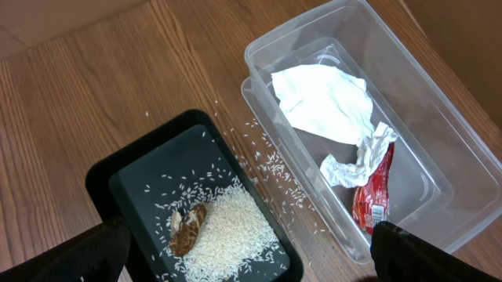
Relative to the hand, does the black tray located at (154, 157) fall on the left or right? Left.
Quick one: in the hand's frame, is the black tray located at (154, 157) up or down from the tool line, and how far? 117 mm down.
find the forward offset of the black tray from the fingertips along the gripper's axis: ~261 mm.
